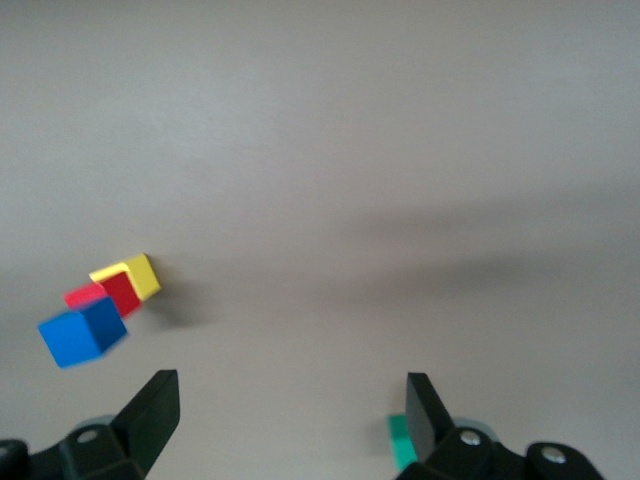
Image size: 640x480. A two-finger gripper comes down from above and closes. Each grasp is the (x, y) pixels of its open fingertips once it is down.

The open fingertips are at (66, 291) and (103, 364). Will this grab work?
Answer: Yes

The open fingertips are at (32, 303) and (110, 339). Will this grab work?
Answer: No

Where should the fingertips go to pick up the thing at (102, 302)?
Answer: [[52, 304], [130, 341]]

